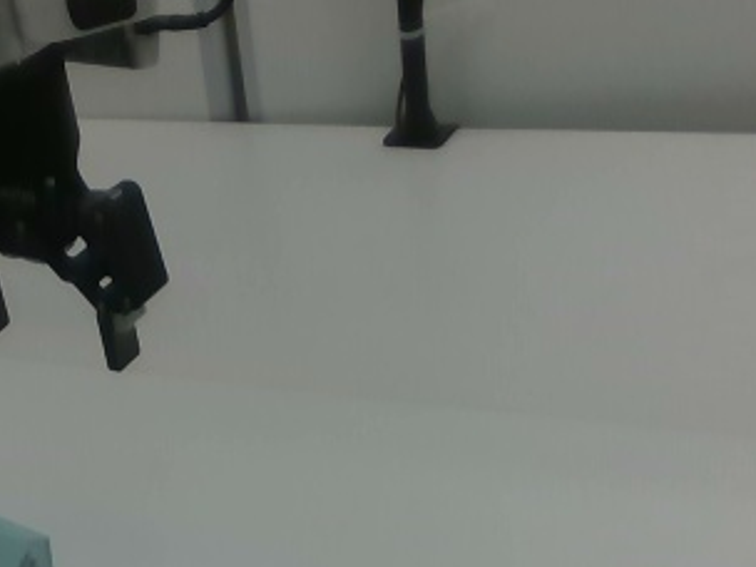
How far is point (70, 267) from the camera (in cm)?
75.1
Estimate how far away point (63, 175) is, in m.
0.734
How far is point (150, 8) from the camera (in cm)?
69.5
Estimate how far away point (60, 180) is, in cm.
73.4
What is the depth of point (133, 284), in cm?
74.1
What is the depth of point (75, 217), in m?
0.745
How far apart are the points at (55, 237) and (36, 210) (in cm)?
1.7
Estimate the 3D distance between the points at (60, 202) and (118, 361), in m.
0.092
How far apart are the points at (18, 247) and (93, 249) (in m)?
0.041
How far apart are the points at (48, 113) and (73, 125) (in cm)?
2.1
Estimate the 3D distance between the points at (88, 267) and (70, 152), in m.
0.057
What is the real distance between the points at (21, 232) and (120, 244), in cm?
5.7
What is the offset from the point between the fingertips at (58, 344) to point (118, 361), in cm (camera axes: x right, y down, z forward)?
3.4, 1.2, -3.4
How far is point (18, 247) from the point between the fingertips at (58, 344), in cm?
6.7
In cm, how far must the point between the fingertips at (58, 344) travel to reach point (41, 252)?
7.5
